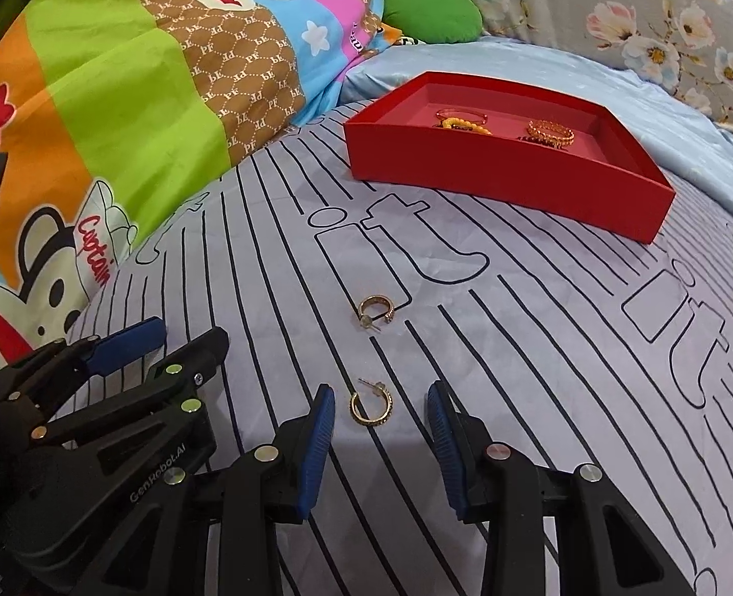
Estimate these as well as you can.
### which one is more distant point (157, 283) or point (209, 553)
Answer in JSON.
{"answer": "point (157, 283)"}

### How far is point (321, 82) from me, looking through this camera? In mm, please. Answer in JSON.
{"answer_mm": 386}

### Range to point (456, 423)? In mm, please. Answer in JSON.
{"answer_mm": 88}

